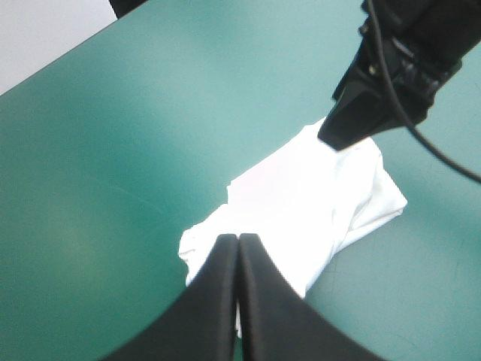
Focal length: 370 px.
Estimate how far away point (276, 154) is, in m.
0.434
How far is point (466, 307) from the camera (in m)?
0.362
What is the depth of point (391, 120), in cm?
26.5
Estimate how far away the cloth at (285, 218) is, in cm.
40.9
